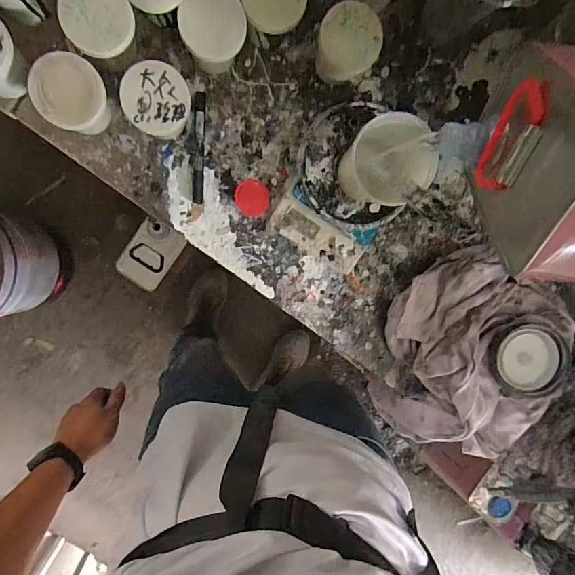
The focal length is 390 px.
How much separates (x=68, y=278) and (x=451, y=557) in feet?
5.38

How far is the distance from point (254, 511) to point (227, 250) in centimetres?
32.8

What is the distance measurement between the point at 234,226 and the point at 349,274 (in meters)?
0.18

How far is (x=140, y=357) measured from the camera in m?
1.18

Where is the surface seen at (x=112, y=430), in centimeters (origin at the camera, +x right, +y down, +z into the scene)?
(-23.7, 19.4, 51.4)

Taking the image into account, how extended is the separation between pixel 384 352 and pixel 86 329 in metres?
1.00

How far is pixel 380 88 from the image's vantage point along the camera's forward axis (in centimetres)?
53.9

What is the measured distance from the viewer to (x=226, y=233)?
0.53 meters

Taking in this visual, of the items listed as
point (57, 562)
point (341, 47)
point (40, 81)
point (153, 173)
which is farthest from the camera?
point (57, 562)

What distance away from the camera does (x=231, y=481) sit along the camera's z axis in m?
0.33

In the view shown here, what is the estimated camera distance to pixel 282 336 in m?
1.27

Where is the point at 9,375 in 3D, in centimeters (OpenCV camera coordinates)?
(-81.5, 25.8, 111.6)

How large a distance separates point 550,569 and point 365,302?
70.3cm

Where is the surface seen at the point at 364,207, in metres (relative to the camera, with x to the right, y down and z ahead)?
(0.099, -0.102, 0.516)

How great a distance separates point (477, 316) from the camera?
1.778ft

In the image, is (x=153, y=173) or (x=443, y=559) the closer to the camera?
(x=153, y=173)

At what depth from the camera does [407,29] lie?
532 mm

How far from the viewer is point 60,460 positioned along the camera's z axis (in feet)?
1.46

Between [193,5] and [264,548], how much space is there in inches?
20.45

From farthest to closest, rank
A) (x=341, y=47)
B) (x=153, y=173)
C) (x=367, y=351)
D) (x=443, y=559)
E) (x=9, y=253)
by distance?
(x=443, y=559) > (x=9, y=253) > (x=367, y=351) > (x=153, y=173) > (x=341, y=47)

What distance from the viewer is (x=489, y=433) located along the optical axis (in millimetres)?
581

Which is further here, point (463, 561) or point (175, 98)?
point (463, 561)

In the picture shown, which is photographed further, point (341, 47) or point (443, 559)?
point (443, 559)
